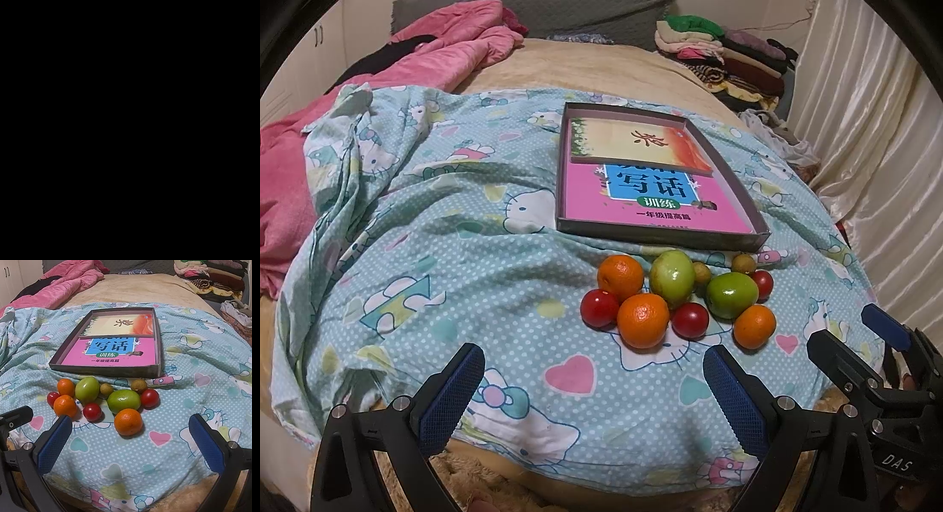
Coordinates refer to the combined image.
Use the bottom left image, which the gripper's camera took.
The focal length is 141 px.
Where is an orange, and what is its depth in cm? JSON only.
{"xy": [128, 421], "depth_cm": 18.3}
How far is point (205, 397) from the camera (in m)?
0.220
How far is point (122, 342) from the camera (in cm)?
34.1
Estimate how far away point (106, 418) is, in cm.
22.1
